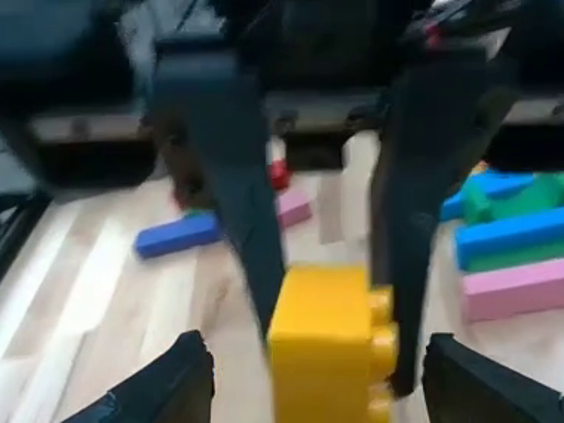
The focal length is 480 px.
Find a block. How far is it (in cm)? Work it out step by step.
Pixel: (333, 359)
Edges: (269, 362), (395, 362)
Span in the image = 395 - 269 = 126 px
True span ≈ 2.4 cm
Depth = focal length * true span / span in the image = 480 * 2.4 / 126 = 9.1 cm
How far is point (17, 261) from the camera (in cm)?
48.0
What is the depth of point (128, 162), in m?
0.165
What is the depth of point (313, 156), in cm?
16.7
